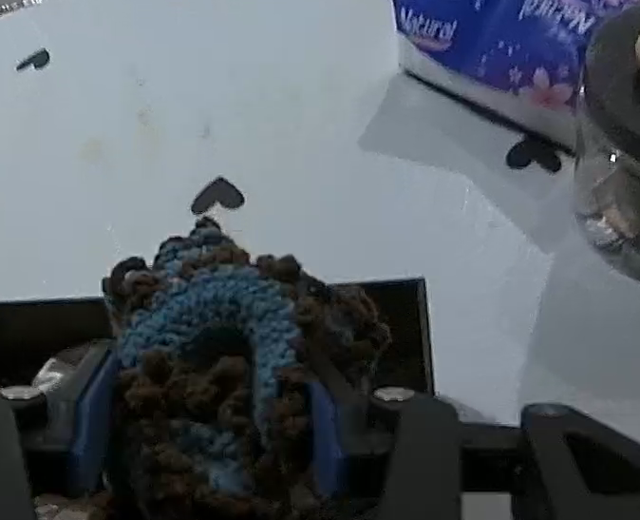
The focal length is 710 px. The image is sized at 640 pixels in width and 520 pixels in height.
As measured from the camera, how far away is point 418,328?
0.712 ft

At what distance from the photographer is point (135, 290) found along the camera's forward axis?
0.15 meters

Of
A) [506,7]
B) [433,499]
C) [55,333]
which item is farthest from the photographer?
[506,7]

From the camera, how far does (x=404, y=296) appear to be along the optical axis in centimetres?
21.9

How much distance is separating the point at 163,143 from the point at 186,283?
0.857ft

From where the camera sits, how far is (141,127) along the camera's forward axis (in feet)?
1.32

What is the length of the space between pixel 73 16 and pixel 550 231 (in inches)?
15.82

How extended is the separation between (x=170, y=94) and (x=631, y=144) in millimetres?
280

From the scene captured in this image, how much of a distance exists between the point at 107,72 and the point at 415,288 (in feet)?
1.04

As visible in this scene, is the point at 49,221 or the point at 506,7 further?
the point at 49,221

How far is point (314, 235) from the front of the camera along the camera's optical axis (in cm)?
33.0

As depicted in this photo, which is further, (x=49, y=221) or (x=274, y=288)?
(x=49, y=221)

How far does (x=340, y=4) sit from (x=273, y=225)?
195 mm

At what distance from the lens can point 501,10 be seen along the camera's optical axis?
12.81 inches

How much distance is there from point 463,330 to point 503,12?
0.16 meters

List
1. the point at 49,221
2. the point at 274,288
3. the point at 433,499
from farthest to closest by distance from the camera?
the point at 49,221 > the point at 274,288 > the point at 433,499

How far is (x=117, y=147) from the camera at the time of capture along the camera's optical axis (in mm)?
395

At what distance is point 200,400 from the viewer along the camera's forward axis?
0.411ft

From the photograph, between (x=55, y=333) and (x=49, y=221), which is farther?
(x=49, y=221)

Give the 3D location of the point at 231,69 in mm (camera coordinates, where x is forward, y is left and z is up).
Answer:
(424, 54, 117)

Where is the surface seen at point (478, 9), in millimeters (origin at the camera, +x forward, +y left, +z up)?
(334, -82, 123)

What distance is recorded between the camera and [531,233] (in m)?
0.31

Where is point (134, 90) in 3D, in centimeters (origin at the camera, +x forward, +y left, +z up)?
(42.7, 11.7, 10.7)
